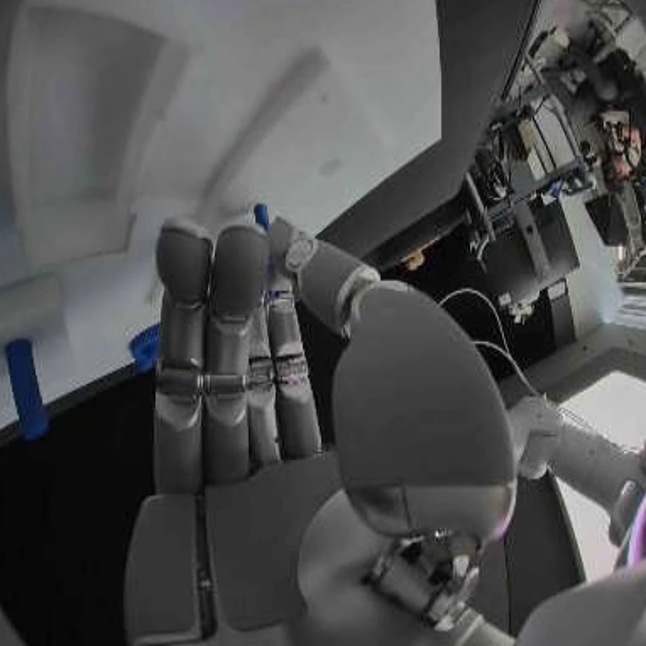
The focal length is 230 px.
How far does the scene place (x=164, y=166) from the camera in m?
0.067

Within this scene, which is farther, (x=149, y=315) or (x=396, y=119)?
(x=149, y=315)

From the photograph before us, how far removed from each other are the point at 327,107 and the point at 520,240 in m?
1.258

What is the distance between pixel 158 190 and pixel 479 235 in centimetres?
150.3

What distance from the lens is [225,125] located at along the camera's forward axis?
0.069m

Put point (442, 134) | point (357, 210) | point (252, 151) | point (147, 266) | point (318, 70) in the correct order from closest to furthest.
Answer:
point (318, 70) → point (252, 151) → point (147, 266) → point (442, 134) → point (357, 210)

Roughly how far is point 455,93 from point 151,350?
330mm

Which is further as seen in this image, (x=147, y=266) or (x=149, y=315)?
(x=149, y=315)

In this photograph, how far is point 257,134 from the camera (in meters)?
0.079

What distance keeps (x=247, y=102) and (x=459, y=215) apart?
1.447m

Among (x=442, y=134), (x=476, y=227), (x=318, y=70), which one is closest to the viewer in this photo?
(x=318, y=70)

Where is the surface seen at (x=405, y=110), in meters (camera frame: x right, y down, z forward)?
(0.050, -0.103, 0.110)

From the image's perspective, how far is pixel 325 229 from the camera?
0.857 feet

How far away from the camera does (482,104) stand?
0.446ft

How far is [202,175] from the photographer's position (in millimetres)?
84

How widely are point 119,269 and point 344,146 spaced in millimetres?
141

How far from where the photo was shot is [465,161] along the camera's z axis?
0.273 metres

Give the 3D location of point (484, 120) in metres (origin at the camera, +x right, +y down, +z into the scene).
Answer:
(0.172, -0.172, 0.168)

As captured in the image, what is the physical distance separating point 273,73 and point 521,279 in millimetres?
1315

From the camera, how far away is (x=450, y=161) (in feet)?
0.795

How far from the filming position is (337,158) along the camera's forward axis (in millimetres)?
125

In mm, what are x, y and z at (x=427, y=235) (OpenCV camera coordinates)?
(649, -435, 1291)
